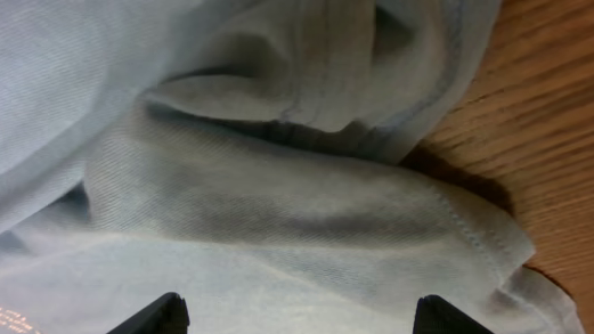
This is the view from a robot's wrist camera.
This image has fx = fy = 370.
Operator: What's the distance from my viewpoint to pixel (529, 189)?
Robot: roughly 11.9 centimetres
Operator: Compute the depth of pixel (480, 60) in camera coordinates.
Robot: roughly 9.5 centimetres
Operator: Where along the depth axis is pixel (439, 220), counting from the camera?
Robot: roughly 12.0 centimetres
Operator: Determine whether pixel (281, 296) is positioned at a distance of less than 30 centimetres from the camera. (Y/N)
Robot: Y
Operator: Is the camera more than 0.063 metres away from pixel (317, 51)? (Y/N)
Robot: Y
